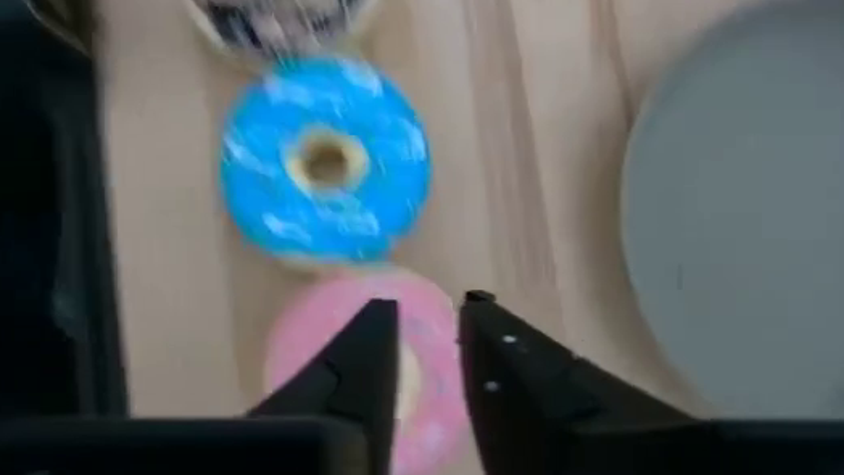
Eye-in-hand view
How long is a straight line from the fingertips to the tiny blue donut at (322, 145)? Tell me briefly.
Straight-line range from the fingertips to the tiny blue donut at (322, 145): 4.4 in.
